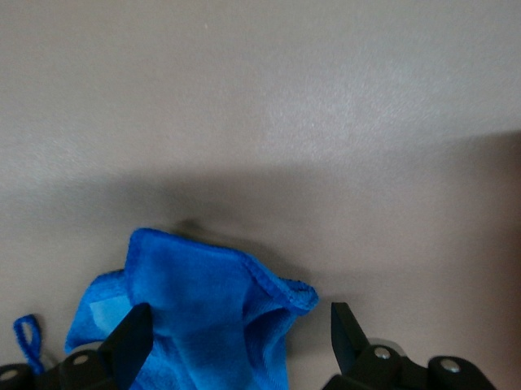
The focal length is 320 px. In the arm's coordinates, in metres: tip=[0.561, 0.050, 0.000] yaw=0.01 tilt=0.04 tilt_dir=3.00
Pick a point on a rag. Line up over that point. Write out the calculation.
Rag: pixel (199, 321)
Going straight down, the gripper lands at: (241, 310)
Offset right in the picture ≈ -0.018 m
Offset up in the picture ≈ 0.005 m, ignoring height (the point only appears below the landing spot because of the viewpoint)
Picture right, in the arm's axes = (cos(yaw), sin(yaw)) = (cos(0.01), sin(0.01)) = (1.000, 0.010)
Picture up, in the arm's axes = (-sin(yaw), cos(yaw)) = (-0.010, 1.000)
Move = offset right × picture right + offset up × picture up = -0.018 × (1.000, 0.010) + 0.005 × (-0.010, 1.000) = (-0.018, 0.005) m
New position = tip + move = (0.561, 0.050) + (-0.018, 0.005) = (0.543, 0.055) m
Length of the move = √((-0.018)² + 0.005²) = 0.019 m
Lined up to begin with (within 0.02 m)? 0.019 < 0.02, so yes
